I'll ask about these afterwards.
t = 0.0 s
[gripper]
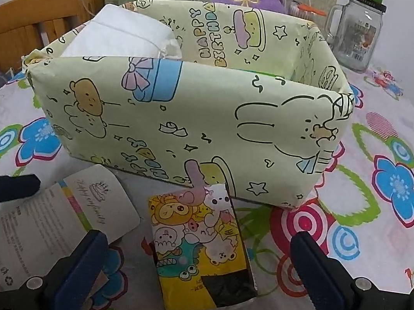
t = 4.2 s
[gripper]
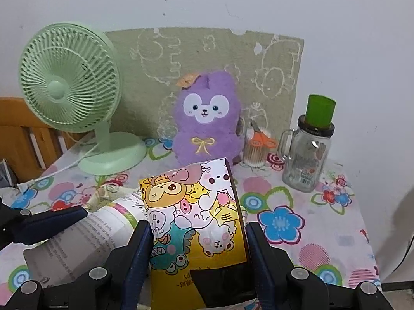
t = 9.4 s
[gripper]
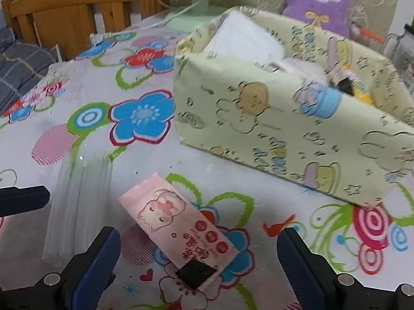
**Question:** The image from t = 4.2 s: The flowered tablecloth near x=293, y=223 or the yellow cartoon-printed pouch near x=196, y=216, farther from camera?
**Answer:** The flowered tablecloth

